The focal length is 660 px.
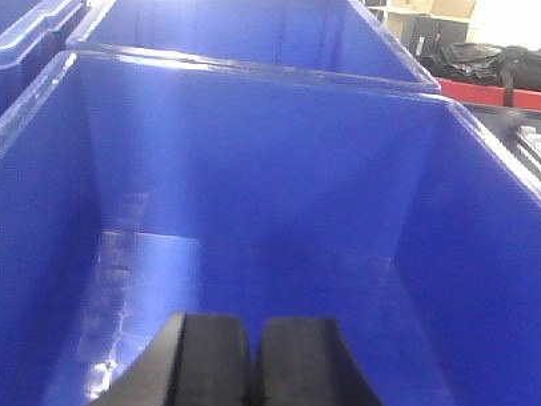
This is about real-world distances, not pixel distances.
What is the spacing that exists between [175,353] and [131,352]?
37.6cm

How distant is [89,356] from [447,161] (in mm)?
321

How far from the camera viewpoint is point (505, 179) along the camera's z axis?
45.2 cm

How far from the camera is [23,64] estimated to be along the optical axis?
47.0 centimetres

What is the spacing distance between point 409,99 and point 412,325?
0.633 ft

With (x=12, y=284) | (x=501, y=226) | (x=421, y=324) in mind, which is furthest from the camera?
(x=421, y=324)

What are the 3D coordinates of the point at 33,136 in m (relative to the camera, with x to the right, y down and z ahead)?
(-0.149, -0.042, 0.409)

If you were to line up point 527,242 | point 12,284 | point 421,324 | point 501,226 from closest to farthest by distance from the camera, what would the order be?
point 12,284, point 527,242, point 501,226, point 421,324

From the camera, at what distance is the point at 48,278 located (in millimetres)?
472

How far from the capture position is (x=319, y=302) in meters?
0.560

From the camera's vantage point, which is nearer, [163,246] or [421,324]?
[421,324]

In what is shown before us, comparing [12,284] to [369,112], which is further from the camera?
[369,112]

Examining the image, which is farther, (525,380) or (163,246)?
(163,246)

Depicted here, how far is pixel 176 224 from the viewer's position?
0.607m

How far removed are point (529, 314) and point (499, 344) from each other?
4.0 cm

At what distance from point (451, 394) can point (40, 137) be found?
13.27 inches

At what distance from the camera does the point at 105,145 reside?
56.8cm

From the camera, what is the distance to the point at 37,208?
426mm

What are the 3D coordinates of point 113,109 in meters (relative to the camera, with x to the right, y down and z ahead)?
(-0.134, -0.080, 0.555)

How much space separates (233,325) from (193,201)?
483 millimetres

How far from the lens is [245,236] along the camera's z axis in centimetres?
61.8

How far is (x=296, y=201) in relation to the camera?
608mm

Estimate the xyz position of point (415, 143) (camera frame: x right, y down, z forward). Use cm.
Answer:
(12.8, -5.3, 59.2)
